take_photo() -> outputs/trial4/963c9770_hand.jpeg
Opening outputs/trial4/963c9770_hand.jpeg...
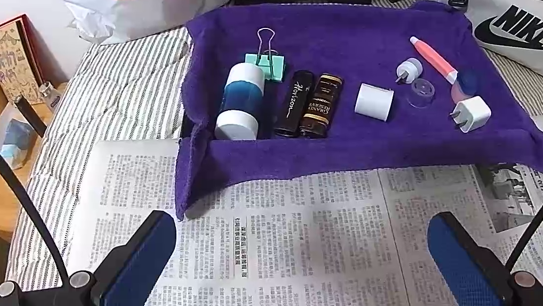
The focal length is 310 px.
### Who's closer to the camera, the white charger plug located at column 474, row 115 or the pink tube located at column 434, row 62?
white charger plug

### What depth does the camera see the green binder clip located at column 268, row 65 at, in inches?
12.3

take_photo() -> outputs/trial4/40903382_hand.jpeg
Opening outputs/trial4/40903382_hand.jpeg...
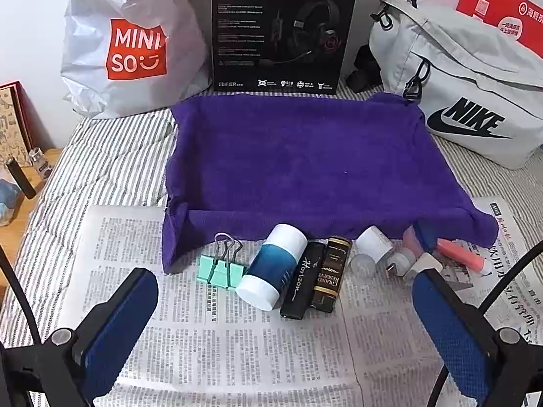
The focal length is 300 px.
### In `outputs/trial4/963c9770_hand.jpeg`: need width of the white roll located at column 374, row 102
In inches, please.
1.3

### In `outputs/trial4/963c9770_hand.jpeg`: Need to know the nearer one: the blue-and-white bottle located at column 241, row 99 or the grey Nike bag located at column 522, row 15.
blue-and-white bottle

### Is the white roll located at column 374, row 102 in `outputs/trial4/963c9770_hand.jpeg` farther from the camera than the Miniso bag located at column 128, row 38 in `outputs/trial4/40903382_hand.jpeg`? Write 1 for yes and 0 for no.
0

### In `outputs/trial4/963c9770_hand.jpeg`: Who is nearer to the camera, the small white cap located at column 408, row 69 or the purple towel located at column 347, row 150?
purple towel

